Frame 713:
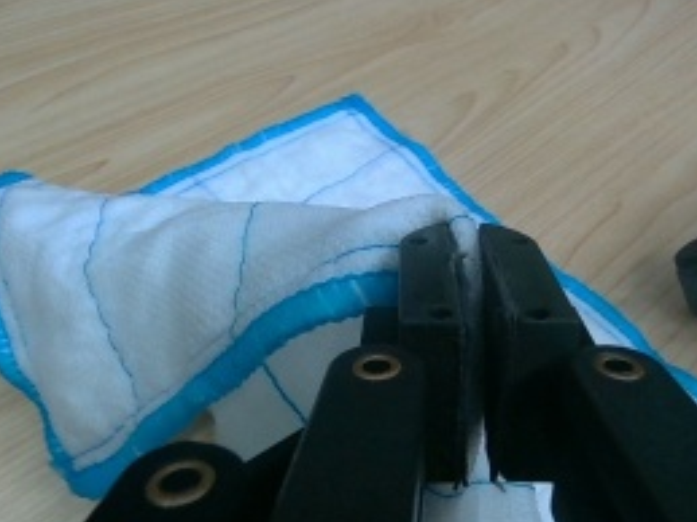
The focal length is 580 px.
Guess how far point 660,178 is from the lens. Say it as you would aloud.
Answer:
Eleven inches
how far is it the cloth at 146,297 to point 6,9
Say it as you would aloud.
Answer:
Ten inches
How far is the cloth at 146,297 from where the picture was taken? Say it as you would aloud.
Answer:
Five inches
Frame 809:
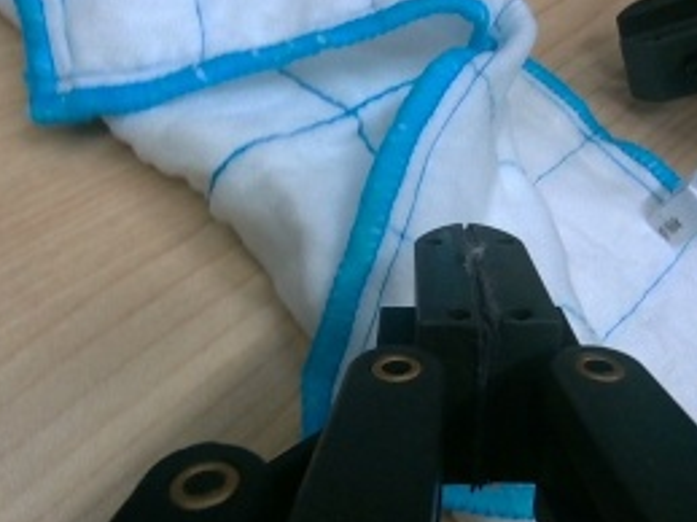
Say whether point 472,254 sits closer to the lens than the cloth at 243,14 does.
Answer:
Yep
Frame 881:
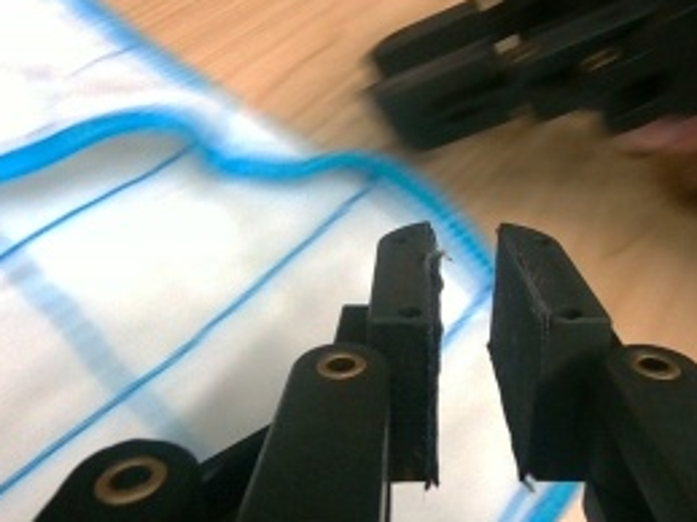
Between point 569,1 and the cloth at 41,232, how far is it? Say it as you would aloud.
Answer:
Six inches
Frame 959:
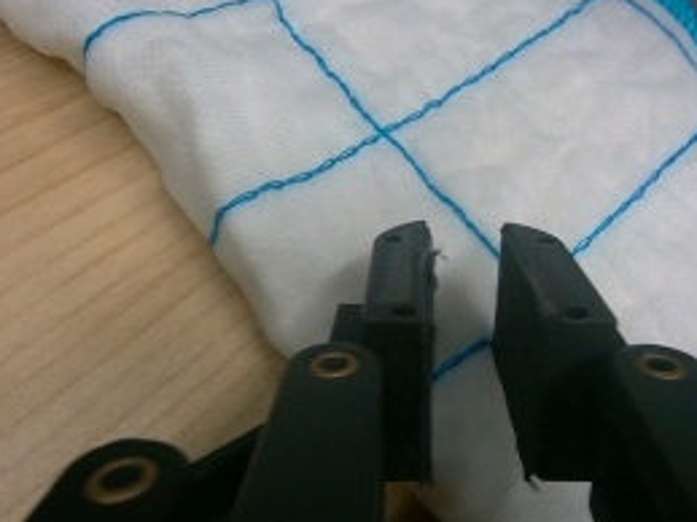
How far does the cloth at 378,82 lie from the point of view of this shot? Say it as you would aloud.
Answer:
Five inches
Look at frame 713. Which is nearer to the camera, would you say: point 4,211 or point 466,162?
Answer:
Point 4,211
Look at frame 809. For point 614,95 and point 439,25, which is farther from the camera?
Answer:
Point 614,95
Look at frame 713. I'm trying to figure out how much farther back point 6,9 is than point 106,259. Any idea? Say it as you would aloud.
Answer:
Six inches
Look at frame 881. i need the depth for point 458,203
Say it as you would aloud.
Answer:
Seven inches
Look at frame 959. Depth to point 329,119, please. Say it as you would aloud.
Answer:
Five inches
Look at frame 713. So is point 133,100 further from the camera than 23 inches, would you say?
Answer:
Nope
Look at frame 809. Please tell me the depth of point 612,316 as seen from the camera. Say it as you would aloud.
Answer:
Six inches
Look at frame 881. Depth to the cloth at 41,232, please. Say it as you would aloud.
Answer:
Six inches
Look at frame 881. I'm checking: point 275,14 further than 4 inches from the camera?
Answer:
Yep
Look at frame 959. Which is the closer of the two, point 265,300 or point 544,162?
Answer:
Point 265,300
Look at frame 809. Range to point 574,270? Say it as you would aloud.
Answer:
Six inches
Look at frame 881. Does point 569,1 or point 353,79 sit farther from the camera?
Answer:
Point 353,79
